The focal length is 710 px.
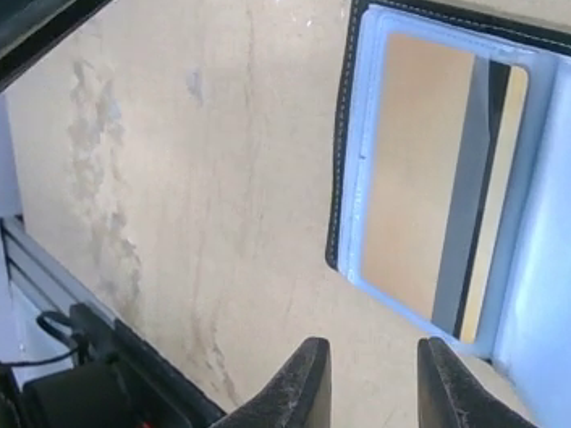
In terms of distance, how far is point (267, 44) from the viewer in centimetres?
29.5

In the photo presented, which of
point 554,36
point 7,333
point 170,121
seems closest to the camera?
point 554,36

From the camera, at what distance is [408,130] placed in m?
0.22

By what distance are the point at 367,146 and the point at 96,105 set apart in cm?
27.6

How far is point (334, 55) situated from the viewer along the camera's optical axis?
10.28 inches

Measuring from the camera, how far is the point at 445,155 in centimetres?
20.7

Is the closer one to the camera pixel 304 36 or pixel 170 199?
pixel 304 36

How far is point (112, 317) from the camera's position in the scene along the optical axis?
0.52m

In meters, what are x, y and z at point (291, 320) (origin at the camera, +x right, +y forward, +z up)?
(0.004, 0.320, -0.049)

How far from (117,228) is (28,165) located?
18.2 centimetres

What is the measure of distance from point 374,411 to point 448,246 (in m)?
0.10

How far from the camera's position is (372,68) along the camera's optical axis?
229mm

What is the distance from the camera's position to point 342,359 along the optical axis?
0.29 m

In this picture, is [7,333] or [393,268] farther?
[7,333]

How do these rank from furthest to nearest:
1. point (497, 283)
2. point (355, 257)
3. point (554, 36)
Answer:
point (355, 257)
point (497, 283)
point (554, 36)

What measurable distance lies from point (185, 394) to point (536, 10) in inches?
12.80

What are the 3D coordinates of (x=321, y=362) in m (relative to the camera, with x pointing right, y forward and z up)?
(0.007, 0.125, -0.027)

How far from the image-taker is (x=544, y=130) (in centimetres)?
18.2

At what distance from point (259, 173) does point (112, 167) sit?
176 mm

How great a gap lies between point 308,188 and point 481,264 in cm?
10.2

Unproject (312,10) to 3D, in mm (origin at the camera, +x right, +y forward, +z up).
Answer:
(11, 266, 74)

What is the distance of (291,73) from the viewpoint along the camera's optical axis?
285 millimetres

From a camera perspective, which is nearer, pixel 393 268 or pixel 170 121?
pixel 393 268
